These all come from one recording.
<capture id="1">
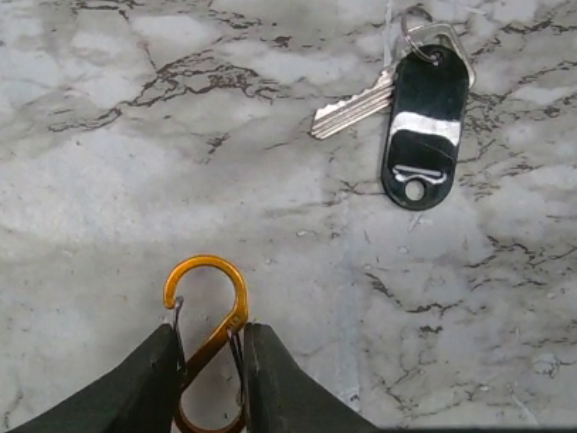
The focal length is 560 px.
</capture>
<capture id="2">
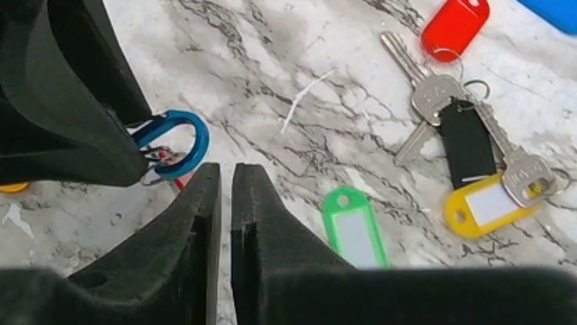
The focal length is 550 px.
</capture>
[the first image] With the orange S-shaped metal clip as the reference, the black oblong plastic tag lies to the right in the picture.
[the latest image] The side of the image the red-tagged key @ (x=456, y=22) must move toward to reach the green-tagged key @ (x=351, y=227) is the left.
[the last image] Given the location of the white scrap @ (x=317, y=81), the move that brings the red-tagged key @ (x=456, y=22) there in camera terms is 7.1cm to the left, 3.0cm down and 0.9cm back.
